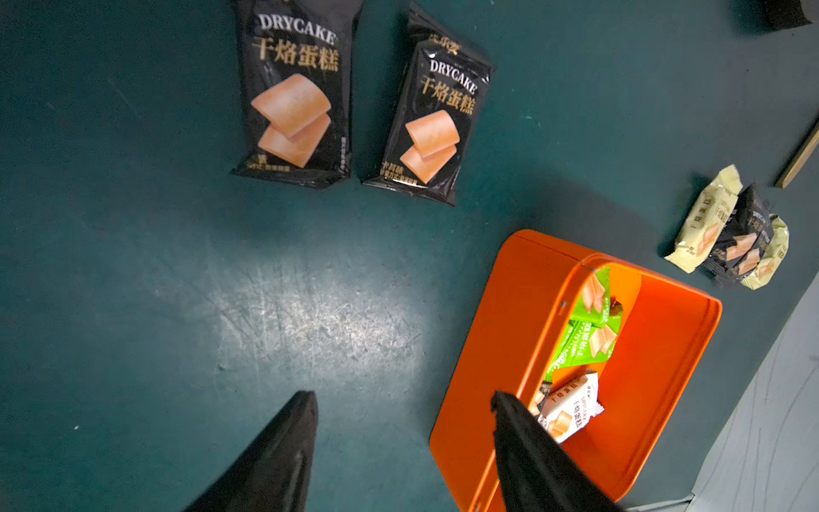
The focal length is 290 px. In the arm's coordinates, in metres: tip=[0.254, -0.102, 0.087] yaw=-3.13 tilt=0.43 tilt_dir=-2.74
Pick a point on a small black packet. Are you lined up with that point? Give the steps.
Small black packet: pixel (743, 240)
Spot straight below the gripper: (352, 305)
Gap right in the picture ≈ 0.380 m
Gap up in the picture ≈ -0.002 m
Picture right, in the arm's axes = (cos(yaw), sin(yaw)) = (cos(-3.13), sin(-3.13)) = (-1.000, -0.012)
Picture up, in the arm's axes = (-sin(yaw), cos(yaw)) = (0.012, -1.000)
Move = gap right × picture right + gap up × picture up = 0.380 × (-1.000, -0.012) + (-0.002) × (0.012, -1.000) = (-0.380, -0.003) m
Goal = tip + move = (0.254, -0.102) + (-0.380, -0.003) = (-0.126, -0.105) m
Length of the move = √((-0.380)² + (-0.003)²) = 0.380 m
Lined up (within 0.02 m)? 0.380 ≥ 0.02, so no
